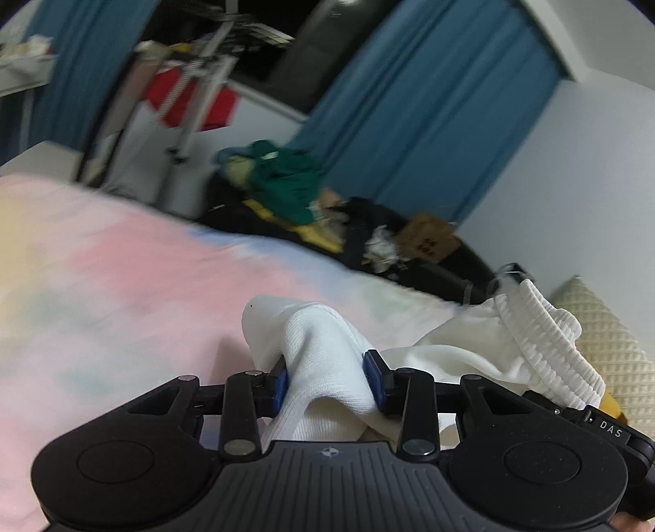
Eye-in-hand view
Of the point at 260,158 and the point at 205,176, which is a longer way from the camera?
the point at 205,176

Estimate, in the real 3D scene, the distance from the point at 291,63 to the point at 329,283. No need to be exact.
1.5 meters

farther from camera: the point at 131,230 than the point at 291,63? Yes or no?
no

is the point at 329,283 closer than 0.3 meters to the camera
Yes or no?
no

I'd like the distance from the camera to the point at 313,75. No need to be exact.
1.5 meters

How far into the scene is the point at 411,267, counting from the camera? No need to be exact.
1.4 meters

